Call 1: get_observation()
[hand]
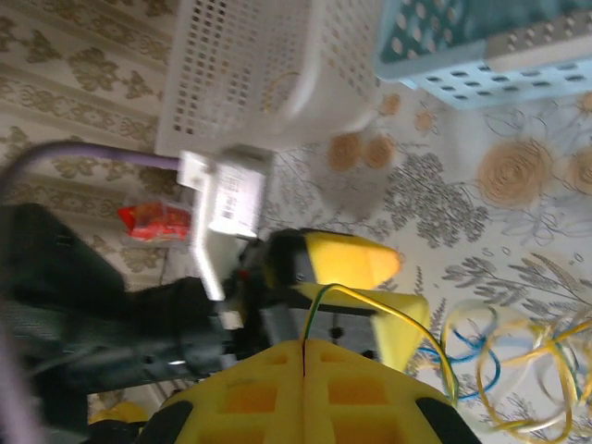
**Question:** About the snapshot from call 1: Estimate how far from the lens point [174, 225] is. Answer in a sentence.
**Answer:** The camera is 51.2 centimetres from point [174, 225].

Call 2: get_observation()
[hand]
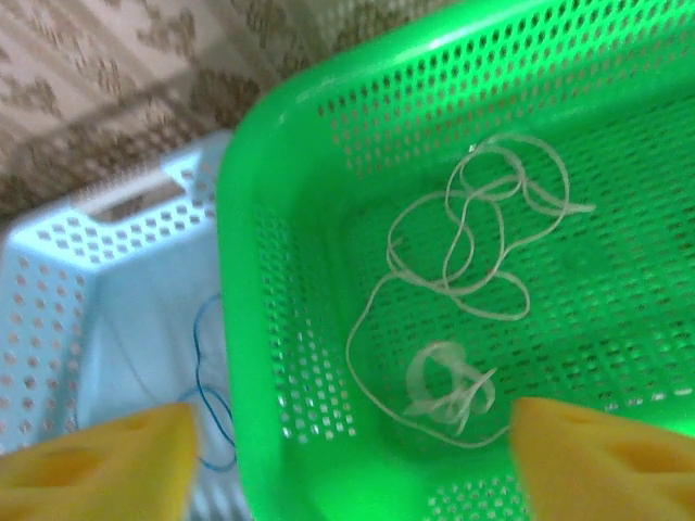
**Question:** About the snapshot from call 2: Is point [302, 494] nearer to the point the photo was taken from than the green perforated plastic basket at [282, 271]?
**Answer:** yes

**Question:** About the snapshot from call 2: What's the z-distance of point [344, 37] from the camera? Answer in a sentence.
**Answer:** It's 34.2 centimetres away.

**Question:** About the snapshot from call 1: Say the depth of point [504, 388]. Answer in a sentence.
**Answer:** It's 19.8 centimetres away.

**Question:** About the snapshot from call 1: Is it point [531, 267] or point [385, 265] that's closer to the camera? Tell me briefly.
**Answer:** Looks like point [531, 267].

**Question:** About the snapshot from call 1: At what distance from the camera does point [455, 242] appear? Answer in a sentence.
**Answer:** Point [455, 242] sits about 23.5 centimetres away.

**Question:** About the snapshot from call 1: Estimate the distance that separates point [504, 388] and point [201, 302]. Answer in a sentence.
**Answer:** It comes to 17.4 centimetres.

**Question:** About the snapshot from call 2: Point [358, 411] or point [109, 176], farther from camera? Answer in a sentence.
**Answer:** The more distant is point [109, 176].

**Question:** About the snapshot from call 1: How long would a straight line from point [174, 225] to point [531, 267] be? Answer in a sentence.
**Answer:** The distance is about 43.8 centimetres.

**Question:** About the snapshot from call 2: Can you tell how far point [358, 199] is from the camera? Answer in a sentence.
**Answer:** The depth is 31.2 centimetres.

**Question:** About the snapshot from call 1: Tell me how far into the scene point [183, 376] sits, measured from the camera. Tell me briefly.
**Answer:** 19.7 centimetres or so.

